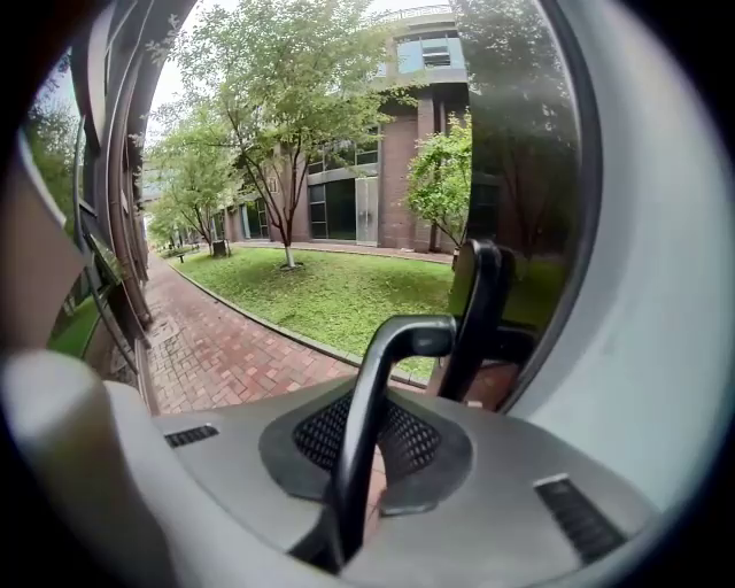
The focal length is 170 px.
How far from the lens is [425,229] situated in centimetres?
541.9

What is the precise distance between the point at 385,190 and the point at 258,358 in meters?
6.263

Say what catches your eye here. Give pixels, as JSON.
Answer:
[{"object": "black curved door handle", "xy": [378, 378]}]

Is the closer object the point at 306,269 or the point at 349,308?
the point at 349,308

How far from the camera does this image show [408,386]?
123.9 cm

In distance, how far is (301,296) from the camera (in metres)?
2.683

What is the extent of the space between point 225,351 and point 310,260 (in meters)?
3.596

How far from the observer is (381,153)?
203.86 inches

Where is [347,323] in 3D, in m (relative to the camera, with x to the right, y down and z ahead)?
(-0.251, 0.396, 2.037)

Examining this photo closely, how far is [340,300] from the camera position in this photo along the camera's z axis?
2.574 m

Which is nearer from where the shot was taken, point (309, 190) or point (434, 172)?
point (434, 172)

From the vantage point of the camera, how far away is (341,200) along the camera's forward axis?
6.621m

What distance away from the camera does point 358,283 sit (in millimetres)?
3184

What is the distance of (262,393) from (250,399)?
0.107 meters

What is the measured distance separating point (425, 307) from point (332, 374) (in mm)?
1539

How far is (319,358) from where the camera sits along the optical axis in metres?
1.544

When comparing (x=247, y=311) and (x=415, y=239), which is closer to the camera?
(x=247, y=311)

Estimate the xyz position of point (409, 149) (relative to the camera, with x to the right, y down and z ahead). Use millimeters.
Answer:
(1370, -4689, 4711)
